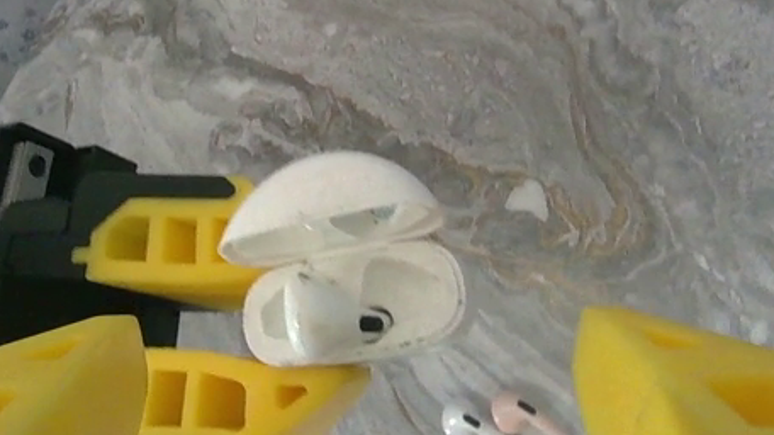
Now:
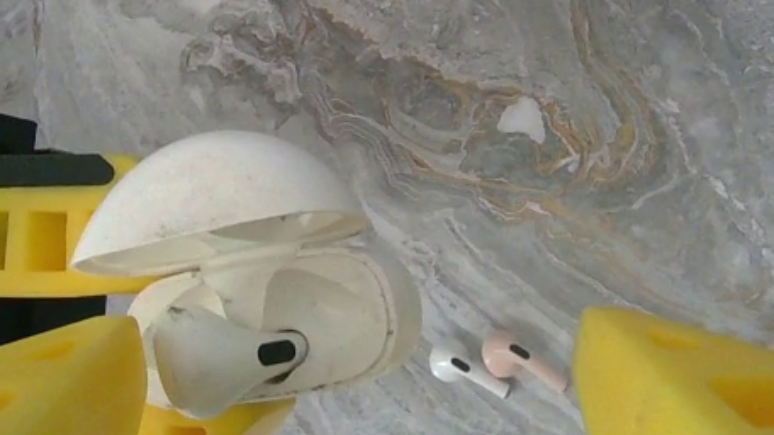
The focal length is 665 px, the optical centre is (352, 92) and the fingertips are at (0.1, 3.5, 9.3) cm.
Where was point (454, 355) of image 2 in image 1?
[466, 411]
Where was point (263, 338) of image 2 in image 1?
[362, 311]
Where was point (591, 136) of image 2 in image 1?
[589, 215]
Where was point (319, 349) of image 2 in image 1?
[401, 321]
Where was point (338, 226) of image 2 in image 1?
[421, 225]
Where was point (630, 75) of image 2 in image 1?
[622, 163]
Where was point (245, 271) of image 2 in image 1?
[346, 259]
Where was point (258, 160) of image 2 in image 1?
[371, 167]
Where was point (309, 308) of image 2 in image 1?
[394, 292]
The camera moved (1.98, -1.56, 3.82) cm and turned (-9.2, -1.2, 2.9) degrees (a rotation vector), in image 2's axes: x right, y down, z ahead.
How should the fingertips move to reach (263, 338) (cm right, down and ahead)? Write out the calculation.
Same point in image 1: (362, 311)
Lens distortion: small
Corrected for the turn = (362, 311) rotated by (9.2, 1.2, -2.9) degrees = (383, 197)
Shift in y = 197 − 338 = -141 px
Pixels from centre = 197 − 92 = 105 px
Depth = (focal length × move down − pixels from centre × move ahead) ÷ shift = (665 × (-1.56) − 105 × 3.82) ÷ (-141) = (-1037.4 − 401.1) ÷ (-141) = -1438.5 ÷ (-141) = 10.2 cm
Right of the camera = (x − centre x) × depth ÷ focal length = (263 − 352) × 10.2 ÷ 665 = -1.4 cm
Down from the camera = (y − centre y) × depth ÷ focal length = (338 − 92) × 10.2 ÷ 665 = 3.8 cm
From the fingertips = (right, down, depth) − fingertips = (-1.4, 3.8, 10.2) − (0.1, 3.5, 9.3) = (-1.5, 0.3, 0.9) cm
Between the fingers? maybe
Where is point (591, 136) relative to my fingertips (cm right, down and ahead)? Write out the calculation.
Same point in image 1: (589, 215)
Lens distortion: small
Corrected for the turn = (589, 215) rotated by (9.2, 1.2, -2.9) degrees = (604, 95)
Shift in y = 95 − 136 = -41 px
Pixels from centre = 95 − 92 = 3 px
Depth = (focal length × move down − pixels from centre × move ahead) ÷ shift = (665 × (-1.56) − 3 × 3.82) ÷ (-41) = (-1037.4 − 11.46) ÷ (-41) = -1048.86 ÷ (-41) = 25.6 cm
Right of the camera = (x − centre x) × depth ÷ focal length = (591 − 352) × 25.6 ÷ 665 = 9.2 cm
Down from the camera = (y − centre y) × depth ÷ focal length = (136 − 92) × 25.6 ÷ 665 = 1.7 cm
From the fingertips = (right, down, depth) − fingertips = (9.2, 1.7, 25.6) − (0.1, 3.5, 9.3) = (9.1, -1.8, 16.3) cm
Between the fingers? no
